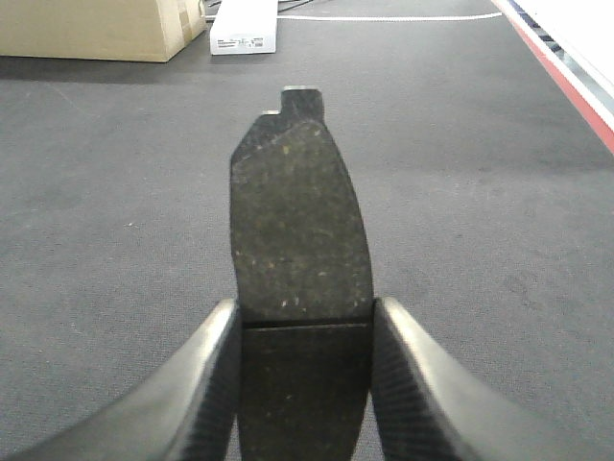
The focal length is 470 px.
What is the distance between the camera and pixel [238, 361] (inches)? around 4.6 inches
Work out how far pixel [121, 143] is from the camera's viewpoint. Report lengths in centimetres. around 71.6 centimetres
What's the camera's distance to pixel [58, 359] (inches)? around 16.0 inches
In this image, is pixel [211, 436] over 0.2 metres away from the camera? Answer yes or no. no
